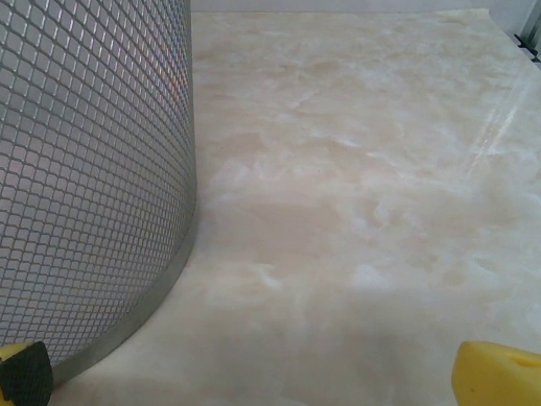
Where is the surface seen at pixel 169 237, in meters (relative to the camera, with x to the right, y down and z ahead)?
(-0.045, 0.015, 0.181)

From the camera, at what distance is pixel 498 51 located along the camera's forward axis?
383 mm

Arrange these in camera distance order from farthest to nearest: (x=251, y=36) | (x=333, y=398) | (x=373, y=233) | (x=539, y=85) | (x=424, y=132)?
(x=251, y=36), (x=539, y=85), (x=424, y=132), (x=373, y=233), (x=333, y=398)

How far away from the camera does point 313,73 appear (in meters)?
0.343

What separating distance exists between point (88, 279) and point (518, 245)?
0.215 metres

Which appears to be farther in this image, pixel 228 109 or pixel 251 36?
pixel 251 36

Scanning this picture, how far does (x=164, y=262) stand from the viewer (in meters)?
0.184

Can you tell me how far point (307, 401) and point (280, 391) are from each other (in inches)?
0.45

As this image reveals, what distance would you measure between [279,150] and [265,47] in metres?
0.146

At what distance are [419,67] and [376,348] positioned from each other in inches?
10.36

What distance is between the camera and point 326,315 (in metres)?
0.192

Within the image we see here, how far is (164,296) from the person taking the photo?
0.630ft

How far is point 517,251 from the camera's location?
22.3 centimetres

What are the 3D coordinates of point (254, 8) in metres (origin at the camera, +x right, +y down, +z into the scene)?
(-0.017, -0.201, 0.424)

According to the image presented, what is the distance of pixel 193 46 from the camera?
371mm

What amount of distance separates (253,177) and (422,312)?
12.1cm

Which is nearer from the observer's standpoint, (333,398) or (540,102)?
(333,398)

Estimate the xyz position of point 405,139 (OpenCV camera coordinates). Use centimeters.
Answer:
(9.3, -4.4, 28.7)

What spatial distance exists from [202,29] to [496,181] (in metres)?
0.291

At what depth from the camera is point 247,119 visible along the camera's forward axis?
11.65 inches

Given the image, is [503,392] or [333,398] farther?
[333,398]

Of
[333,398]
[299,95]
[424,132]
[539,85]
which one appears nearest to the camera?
[333,398]

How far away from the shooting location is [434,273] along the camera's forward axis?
0.210 metres
